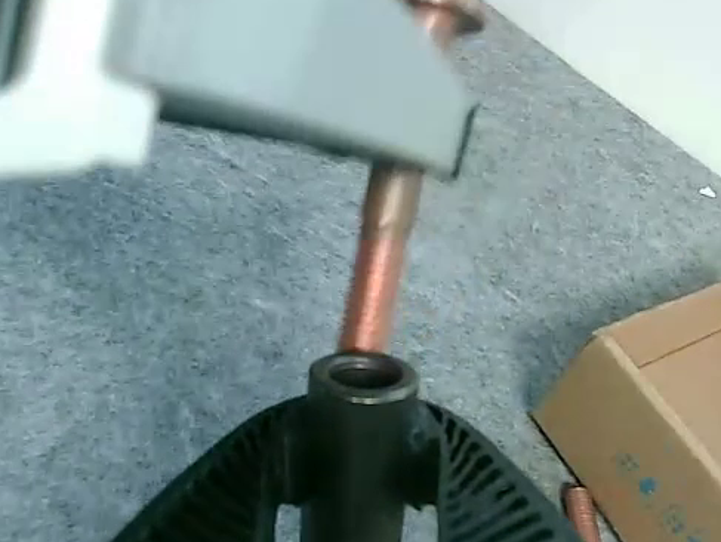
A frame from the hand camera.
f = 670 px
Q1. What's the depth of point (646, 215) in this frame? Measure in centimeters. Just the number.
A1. 38.3

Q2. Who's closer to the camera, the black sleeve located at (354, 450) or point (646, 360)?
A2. black sleeve located at (354, 450)

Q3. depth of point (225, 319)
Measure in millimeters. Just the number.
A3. 253

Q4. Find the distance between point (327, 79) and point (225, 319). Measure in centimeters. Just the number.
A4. 19.1

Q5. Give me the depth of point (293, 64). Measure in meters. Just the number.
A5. 0.067

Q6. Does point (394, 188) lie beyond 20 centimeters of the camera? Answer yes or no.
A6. No

